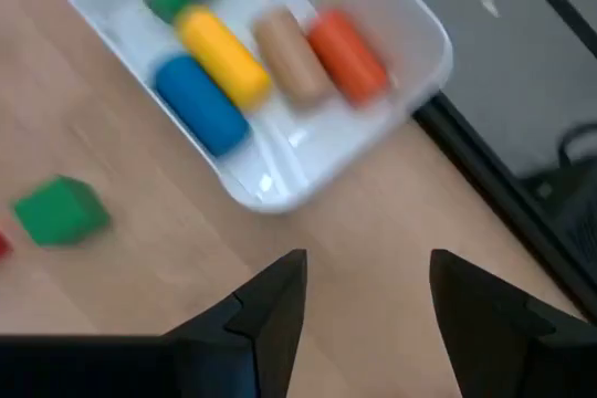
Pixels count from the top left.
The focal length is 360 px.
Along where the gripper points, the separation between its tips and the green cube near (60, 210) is 3.5 in.
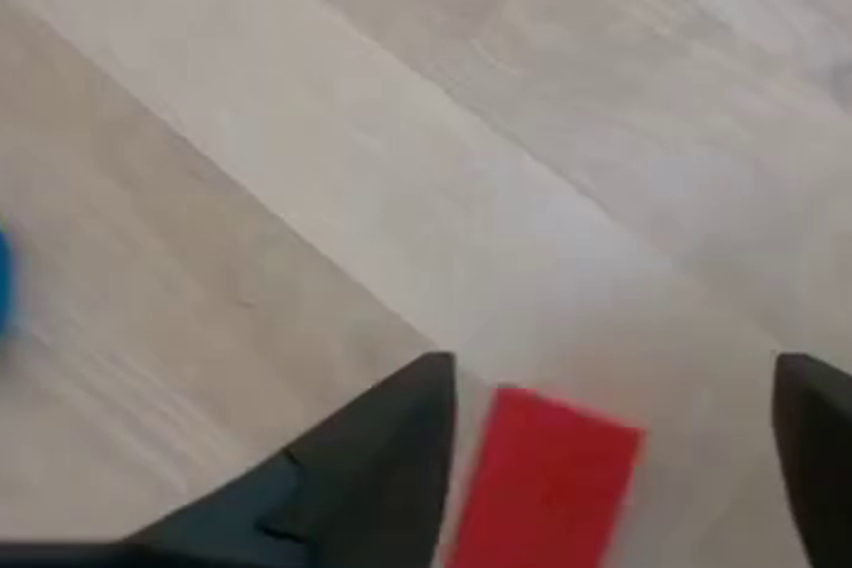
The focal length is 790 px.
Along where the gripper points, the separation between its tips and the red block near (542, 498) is 1.0 in.
